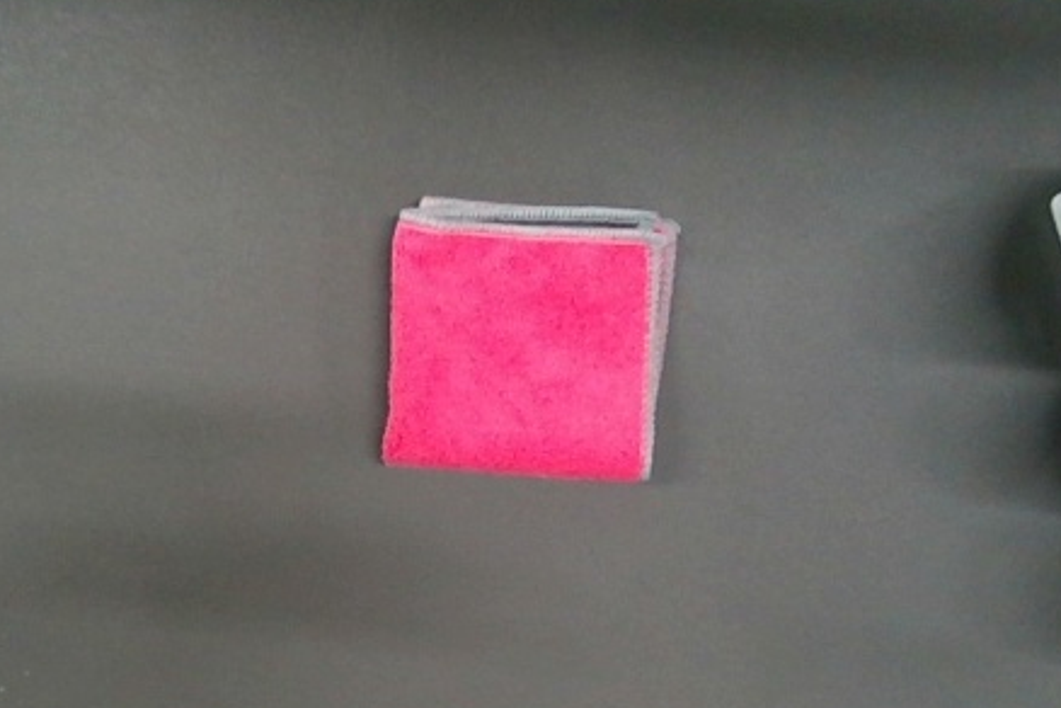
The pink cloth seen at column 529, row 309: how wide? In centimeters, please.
Roughly 11.9 centimeters.

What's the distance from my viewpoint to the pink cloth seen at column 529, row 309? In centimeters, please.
Roughly 41.8 centimeters.

